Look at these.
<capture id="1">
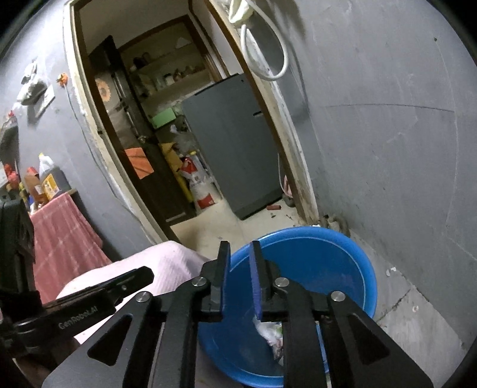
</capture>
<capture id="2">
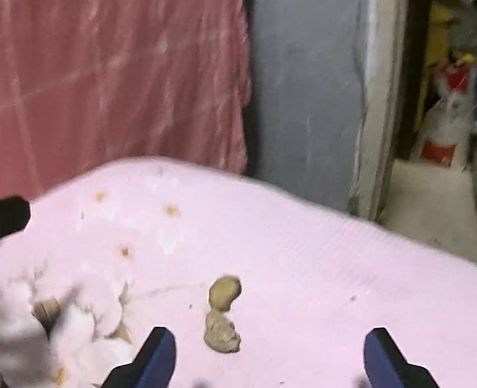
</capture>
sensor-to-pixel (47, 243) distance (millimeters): 230
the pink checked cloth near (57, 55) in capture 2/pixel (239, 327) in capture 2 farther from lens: pink checked cloth near (57, 55) in capture 2
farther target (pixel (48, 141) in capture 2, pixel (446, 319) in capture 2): pixel (48, 141) in capture 2
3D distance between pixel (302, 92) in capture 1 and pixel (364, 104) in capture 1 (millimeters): 318
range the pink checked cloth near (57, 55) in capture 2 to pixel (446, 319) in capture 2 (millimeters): 394
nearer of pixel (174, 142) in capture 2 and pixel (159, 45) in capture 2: pixel (159, 45) in capture 2
